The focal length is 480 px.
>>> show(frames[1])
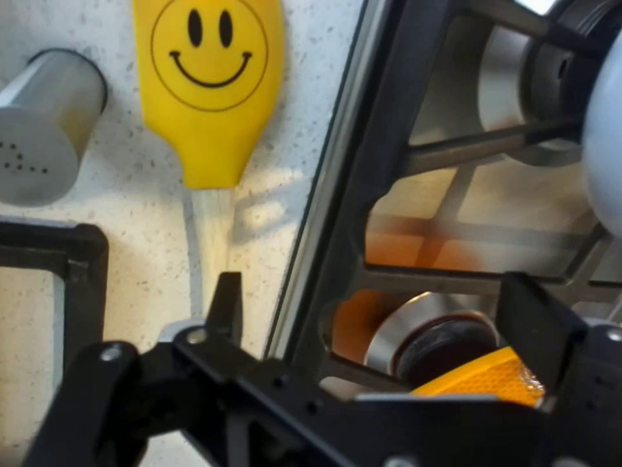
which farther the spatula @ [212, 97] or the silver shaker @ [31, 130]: The spatula.
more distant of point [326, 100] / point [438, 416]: Point [326, 100].
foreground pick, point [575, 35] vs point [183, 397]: Point [183, 397].
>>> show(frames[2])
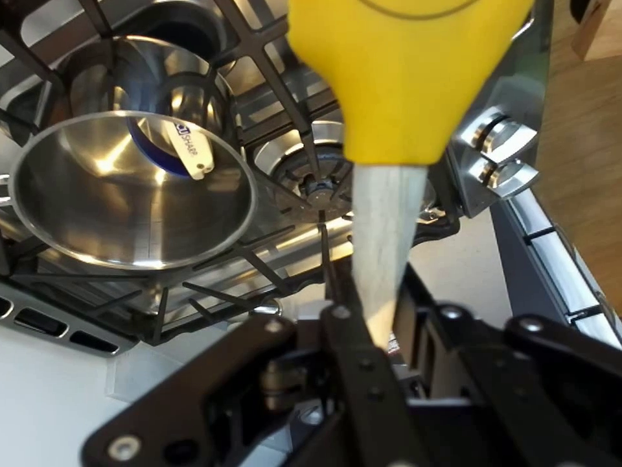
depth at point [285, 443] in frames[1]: 8.2 centimeters.
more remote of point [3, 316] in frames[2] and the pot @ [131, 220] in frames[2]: Point [3, 316] in frames[2].
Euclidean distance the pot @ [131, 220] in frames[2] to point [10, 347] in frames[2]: 34.3 centimeters.
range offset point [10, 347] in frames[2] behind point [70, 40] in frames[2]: 22.7 centimeters.
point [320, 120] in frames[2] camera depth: 50.6 centimeters.
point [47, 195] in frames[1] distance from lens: 14.1 centimeters.
